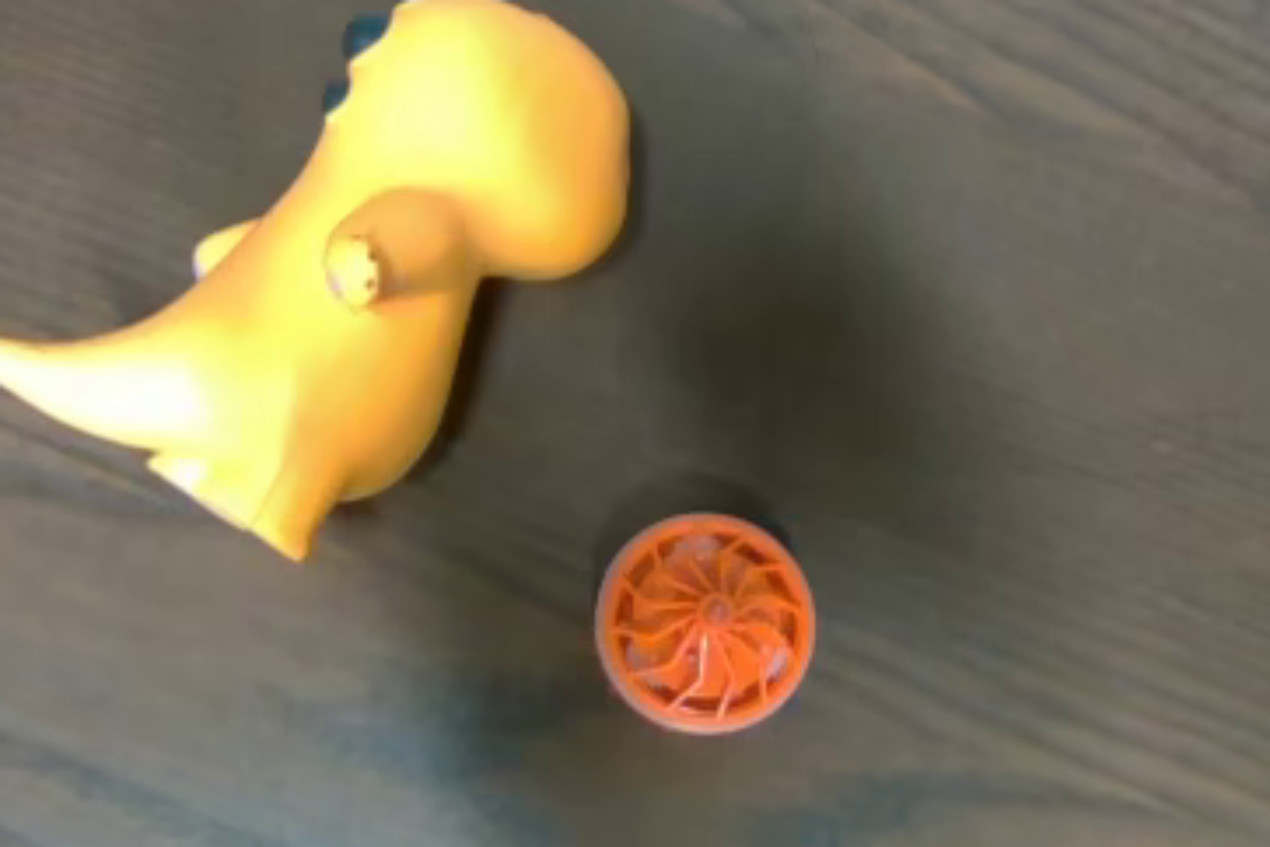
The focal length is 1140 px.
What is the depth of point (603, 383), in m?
0.296
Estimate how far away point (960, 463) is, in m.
0.307
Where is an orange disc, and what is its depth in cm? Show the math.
Location: (708, 600)
Endpoints: (596, 624), (813, 624)
Apparent size = 813 - 596 = 217 px
Actual size: about 5.1 cm
Distance = focal length * actual size / apparent size = 1140 * 5.1 / 217 = 26.8 cm
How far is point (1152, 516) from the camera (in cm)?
31.3
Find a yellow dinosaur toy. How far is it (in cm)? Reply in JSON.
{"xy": [274, 379], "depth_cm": 22.5}
